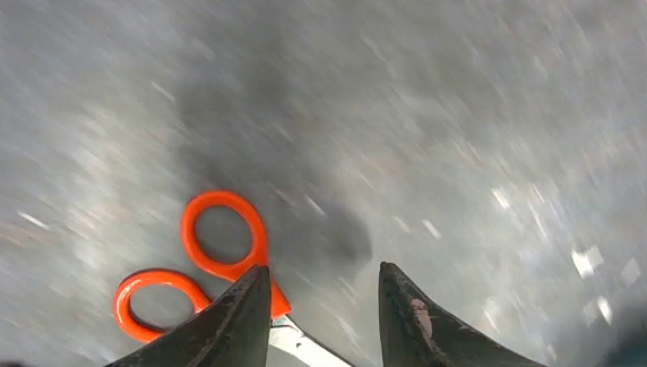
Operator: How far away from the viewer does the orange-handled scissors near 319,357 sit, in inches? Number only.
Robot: 6.5
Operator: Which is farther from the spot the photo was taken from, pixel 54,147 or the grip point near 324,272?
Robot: grip point near 324,272
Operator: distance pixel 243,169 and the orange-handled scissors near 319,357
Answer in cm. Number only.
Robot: 7.0
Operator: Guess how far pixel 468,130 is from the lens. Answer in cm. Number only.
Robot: 15.6
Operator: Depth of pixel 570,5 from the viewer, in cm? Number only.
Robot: 15.3
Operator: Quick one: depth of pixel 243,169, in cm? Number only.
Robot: 14.4
